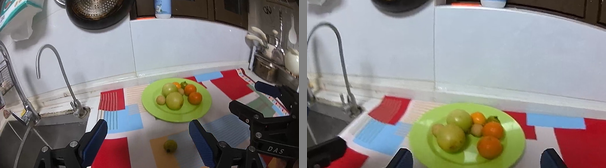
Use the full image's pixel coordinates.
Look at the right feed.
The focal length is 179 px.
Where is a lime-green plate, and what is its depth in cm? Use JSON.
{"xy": [422, 131], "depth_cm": 33.6}
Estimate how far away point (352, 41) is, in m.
0.419
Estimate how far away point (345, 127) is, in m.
0.371
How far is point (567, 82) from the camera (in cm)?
39.7
